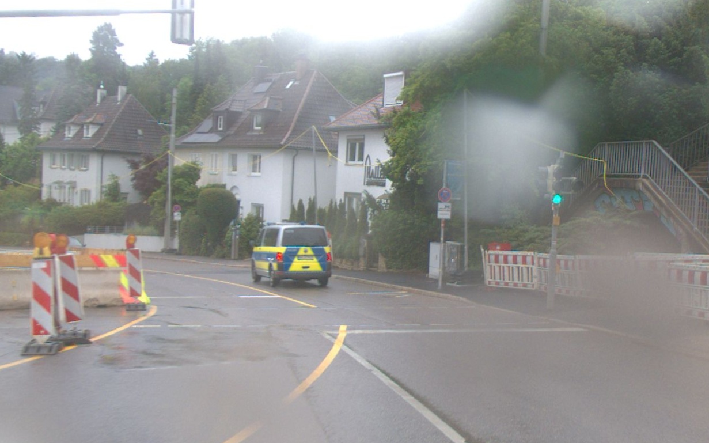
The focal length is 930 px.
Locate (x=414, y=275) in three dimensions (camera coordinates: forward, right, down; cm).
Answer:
(3471, 227, 190)

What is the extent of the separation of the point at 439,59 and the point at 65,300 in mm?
17957

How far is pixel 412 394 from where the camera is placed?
32.0ft

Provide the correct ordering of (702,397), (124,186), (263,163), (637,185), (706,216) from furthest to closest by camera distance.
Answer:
(124,186)
(263,163)
(637,185)
(706,216)
(702,397)

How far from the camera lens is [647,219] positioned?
2958 centimetres

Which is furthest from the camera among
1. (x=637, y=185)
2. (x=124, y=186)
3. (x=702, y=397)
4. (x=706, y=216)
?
(x=124, y=186)

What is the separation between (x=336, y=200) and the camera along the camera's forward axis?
4834 centimetres

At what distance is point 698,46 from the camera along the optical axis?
2785 cm

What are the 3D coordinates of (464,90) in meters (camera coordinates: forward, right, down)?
(28.93, 3.43, -3.90)

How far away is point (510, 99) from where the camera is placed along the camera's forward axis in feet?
99.0

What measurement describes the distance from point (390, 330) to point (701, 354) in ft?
18.1

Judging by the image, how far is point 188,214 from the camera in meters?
57.8

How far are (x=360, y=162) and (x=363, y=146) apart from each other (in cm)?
275

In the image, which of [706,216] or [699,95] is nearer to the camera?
[706,216]

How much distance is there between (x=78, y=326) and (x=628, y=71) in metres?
19.4

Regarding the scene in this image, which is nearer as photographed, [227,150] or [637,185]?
[637,185]

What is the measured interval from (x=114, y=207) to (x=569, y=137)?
50.2 m

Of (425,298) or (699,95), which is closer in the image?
(425,298)

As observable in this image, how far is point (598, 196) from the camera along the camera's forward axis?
28.0 m

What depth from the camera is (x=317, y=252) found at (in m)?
29.2

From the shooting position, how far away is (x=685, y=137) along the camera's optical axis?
2819cm

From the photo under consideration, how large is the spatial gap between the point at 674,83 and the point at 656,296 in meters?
10.4

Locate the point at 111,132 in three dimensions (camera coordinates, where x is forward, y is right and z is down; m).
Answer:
(80.71, -20.49, -7.18)
